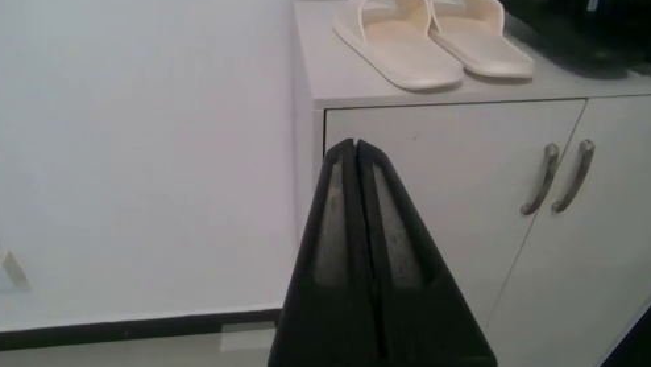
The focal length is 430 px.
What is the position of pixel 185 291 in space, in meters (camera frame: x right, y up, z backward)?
(-0.279, -0.212, -0.855)

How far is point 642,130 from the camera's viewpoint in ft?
1.328

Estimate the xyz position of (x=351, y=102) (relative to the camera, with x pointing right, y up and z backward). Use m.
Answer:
(0.020, 0.063, -0.331)

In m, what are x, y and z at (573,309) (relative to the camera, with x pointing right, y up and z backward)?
(0.341, -0.173, -0.596)

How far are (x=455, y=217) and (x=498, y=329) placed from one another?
262mm

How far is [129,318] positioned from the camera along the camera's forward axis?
884 mm

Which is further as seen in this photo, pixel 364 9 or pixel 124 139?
pixel 124 139

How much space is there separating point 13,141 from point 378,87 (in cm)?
55.7

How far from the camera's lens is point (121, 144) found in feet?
2.075

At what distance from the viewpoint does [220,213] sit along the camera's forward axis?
737 millimetres

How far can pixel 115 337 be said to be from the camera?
89.5 centimetres

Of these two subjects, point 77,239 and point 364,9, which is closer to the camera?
point 364,9

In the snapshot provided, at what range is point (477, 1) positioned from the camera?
422 millimetres

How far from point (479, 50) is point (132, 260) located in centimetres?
68.6

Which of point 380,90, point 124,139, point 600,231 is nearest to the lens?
point 380,90

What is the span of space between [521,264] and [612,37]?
0.264 m

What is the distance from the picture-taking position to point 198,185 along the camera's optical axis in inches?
27.39

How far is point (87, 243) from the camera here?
74.2 centimetres

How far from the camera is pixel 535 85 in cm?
36.4

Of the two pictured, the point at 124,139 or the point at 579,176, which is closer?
the point at 579,176

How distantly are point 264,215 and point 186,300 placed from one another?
0.908ft

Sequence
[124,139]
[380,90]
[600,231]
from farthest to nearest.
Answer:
[124,139]
[600,231]
[380,90]

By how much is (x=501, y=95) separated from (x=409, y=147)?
0.086 m
